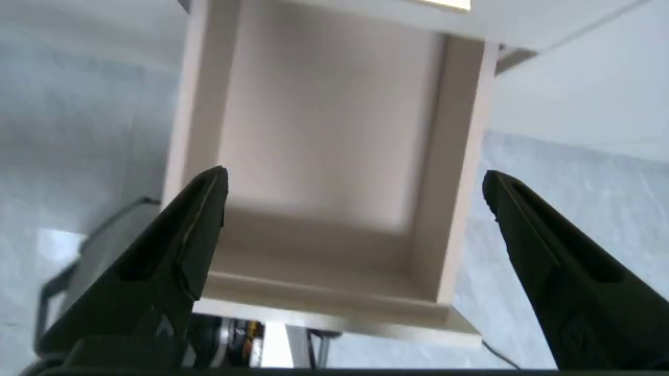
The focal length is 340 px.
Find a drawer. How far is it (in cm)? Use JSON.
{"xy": [332, 104], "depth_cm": 54.0}
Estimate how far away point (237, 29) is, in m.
0.500
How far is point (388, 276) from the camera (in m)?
0.530
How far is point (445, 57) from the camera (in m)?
0.512
